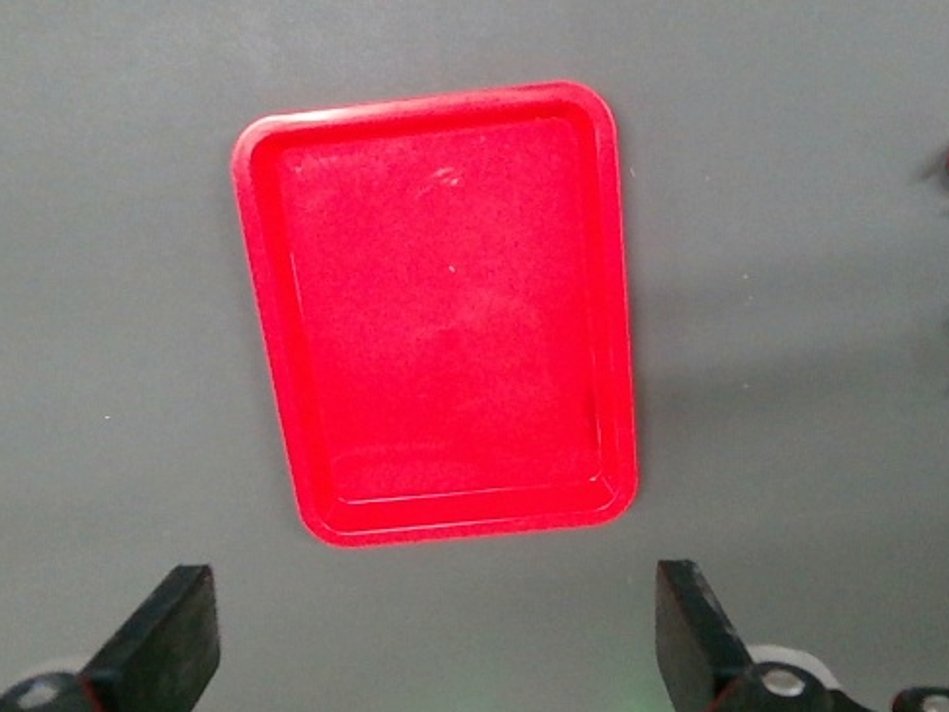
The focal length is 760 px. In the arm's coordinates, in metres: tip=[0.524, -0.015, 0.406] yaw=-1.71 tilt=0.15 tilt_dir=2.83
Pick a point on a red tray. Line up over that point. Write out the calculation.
Red tray: pixel (434, 240)
Going straight down, the gripper lands at: (486, 280)
Offset right in the image ≈ -0.039 m
Offset up in the image ≈ 0.031 m
Image right, in the arm's axes = (cos(yaw), sin(yaw)) = (cos(-1.71), sin(-1.71)) = (-0.139, -0.990)
Image up, in the arm's axes = (-sin(yaw), cos(yaw)) = (0.990, -0.139)
Move = offset right · image right + offset up · image up = -0.039 · (-0.139, -0.990) + 0.031 · (0.990, -0.139) = (0.036, 0.034) m
Goal = tip + move = (0.524, -0.015) + (0.036, 0.034) = (0.560, 0.019) m
Distance to move = √(0.036² + 0.034²) = 0.050 m
Lined up before moving (within 0.02 m)? 0.050 ≥ 0.02, so no
